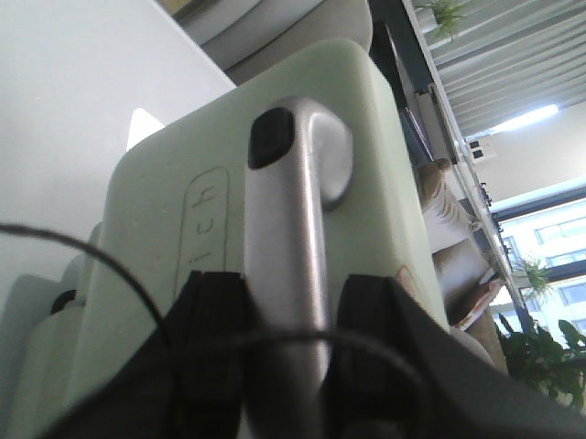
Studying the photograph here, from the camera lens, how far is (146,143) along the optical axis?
0.22m

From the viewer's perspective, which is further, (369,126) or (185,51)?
(185,51)

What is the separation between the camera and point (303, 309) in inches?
3.90

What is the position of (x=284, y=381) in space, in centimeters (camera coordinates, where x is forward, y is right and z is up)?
(9.1, -0.2, -3.7)

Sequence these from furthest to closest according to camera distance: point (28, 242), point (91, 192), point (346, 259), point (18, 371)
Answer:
1. point (91, 192)
2. point (28, 242)
3. point (18, 371)
4. point (346, 259)

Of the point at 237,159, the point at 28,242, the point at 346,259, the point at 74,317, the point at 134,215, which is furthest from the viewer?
the point at 28,242

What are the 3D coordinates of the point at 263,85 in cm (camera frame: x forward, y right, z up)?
(18.3, -1.2, 4.6)

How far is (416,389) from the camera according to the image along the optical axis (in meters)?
0.07

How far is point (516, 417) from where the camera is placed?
6.1 cm

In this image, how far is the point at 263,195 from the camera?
11.5 centimetres

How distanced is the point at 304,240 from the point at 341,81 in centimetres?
7.8

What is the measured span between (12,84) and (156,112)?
0.501 feet

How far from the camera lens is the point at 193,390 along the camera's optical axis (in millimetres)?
76

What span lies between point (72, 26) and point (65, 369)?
30.1 centimetres

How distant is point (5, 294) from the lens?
27.4cm

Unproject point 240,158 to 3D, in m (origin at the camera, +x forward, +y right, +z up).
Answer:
(0.178, -0.021, 0.016)

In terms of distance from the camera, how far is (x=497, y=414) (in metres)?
0.06

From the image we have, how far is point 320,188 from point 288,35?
1095 mm

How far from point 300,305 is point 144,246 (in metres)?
0.11

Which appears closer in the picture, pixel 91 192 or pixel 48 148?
pixel 48 148

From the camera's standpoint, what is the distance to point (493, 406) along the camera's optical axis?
6.4 cm

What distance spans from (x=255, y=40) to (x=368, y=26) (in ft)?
0.99

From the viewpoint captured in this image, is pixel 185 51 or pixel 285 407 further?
pixel 185 51
